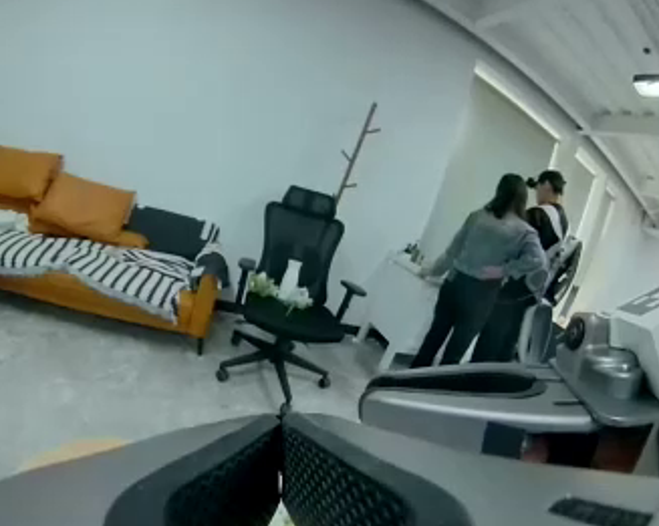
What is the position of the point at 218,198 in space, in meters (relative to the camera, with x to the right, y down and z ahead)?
(-0.727, -0.433, 1.905)

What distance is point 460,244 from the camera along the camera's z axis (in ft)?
5.794

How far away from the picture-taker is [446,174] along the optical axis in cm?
243.8

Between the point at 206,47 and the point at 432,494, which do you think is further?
the point at 206,47

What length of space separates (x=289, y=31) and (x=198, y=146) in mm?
986

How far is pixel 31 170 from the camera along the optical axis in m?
1.273

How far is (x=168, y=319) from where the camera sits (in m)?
1.362

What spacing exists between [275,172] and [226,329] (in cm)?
111.4

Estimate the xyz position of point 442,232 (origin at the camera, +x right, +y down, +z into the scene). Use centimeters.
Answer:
(96.7, -25.5, 258.0)

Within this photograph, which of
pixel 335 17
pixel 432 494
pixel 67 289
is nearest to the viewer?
pixel 432 494

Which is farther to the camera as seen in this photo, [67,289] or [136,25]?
[136,25]

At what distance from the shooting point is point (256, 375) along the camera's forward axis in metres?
1.618

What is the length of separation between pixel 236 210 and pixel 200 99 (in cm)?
76.8

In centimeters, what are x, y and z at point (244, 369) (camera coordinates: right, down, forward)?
(-46.7, 61.0, 162.4)

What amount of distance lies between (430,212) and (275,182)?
127.4 cm

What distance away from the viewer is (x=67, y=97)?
136.3 cm

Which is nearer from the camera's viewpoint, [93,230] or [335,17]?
[93,230]

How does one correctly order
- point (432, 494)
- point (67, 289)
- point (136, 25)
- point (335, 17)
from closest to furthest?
point (432, 494), point (67, 289), point (136, 25), point (335, 17)

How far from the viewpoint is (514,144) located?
2.624 m

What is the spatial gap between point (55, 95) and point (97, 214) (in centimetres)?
88.9

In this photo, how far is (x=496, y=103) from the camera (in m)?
2.443

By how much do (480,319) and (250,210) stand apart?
1607 millimetres

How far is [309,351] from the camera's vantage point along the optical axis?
2.088 metres
